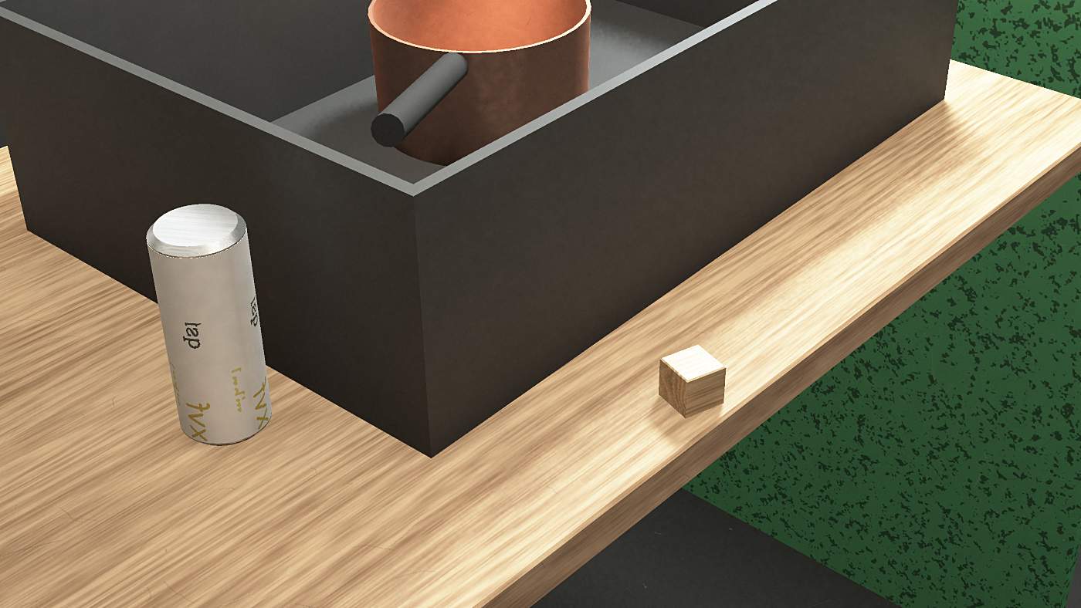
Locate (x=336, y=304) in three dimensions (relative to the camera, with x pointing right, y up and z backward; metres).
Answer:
(-0.115, 0.000, -0.855)

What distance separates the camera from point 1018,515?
1.592 m

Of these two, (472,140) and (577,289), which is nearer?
(577,289)

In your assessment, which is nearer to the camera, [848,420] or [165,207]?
[165,207]

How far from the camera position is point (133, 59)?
108.6cm

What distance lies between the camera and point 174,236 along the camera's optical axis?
806mm

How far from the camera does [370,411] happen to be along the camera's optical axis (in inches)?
34.65

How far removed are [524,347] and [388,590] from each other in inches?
7.22

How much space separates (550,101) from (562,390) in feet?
0.979

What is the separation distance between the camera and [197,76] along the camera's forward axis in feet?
3.727

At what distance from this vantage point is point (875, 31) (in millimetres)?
1097

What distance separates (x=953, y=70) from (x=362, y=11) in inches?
19.60

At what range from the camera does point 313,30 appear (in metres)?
1.210

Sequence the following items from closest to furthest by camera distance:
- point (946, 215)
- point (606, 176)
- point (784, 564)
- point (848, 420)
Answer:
point (606, 176), point (946, 215), point (848, 420), point (784, 564)

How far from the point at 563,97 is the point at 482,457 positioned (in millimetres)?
373

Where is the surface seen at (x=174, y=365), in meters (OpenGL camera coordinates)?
(-0.204, -0.034, -0.844)

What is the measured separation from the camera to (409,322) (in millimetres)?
815
